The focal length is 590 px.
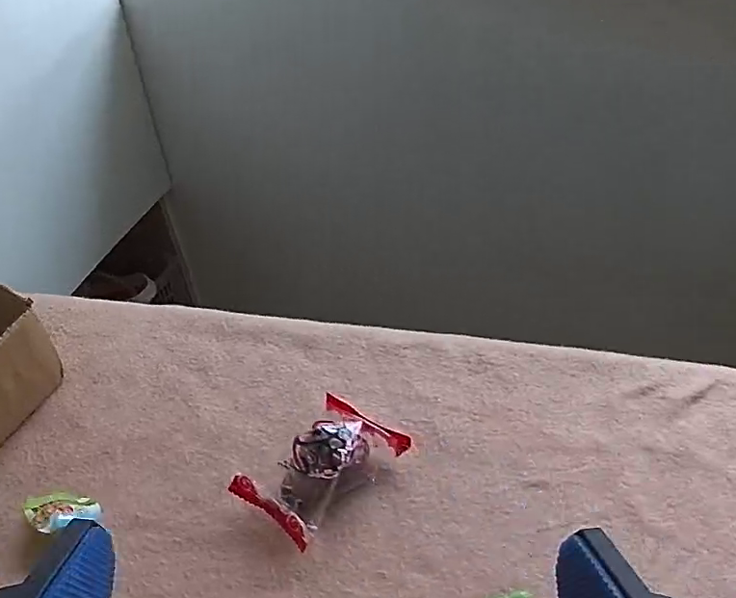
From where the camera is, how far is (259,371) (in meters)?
0.357

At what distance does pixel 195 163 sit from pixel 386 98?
1.024ft

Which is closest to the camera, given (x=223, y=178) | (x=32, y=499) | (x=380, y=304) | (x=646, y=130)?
(x=32, y=499)

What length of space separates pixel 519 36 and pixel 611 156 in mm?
188

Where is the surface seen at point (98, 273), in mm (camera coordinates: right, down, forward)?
(-424, -47, 872)

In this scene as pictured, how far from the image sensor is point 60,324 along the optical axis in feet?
1.365

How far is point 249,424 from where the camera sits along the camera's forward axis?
324 millimetres

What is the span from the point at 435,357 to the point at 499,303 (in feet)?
1.768

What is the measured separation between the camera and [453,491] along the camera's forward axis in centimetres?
27.9

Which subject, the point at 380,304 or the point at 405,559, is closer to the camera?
the point at 405,559

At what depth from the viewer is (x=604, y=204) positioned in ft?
2.402

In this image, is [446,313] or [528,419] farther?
[446,313]

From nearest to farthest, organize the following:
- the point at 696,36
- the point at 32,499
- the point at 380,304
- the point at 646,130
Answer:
the point at 32,499, the point at 696,36, the point at 646,130, the point at 380,304

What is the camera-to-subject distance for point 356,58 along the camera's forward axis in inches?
27.61

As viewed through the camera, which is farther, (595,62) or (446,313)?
(446,313)

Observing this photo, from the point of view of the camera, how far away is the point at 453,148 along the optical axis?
0.744 metres

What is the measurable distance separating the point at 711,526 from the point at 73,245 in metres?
0.726

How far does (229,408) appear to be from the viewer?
33.4cm

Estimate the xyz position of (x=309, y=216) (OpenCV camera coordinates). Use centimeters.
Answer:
(-8.4, -12.2, 86.1)

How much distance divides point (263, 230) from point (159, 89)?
0.270 meters

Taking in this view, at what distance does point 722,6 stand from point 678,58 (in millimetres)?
90

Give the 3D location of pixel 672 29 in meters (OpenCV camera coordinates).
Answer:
(0.354, -0.321, 0.573)

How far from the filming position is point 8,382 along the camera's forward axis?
1.045 feet
